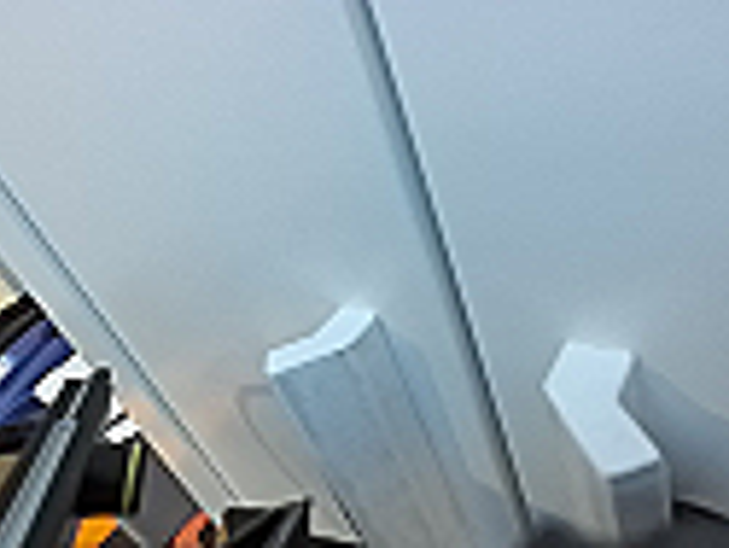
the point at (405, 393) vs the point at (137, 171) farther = point at (137, 171)
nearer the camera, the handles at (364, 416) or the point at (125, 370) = handles at (364, 416)
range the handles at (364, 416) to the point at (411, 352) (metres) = 0.025
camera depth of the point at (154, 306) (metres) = 0.264
